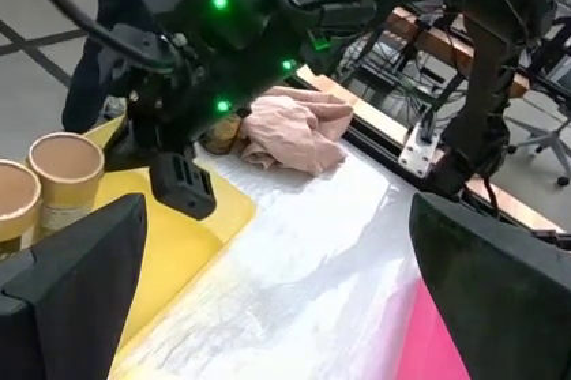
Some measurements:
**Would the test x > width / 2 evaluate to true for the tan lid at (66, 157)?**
no

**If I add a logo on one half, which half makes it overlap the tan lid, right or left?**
left

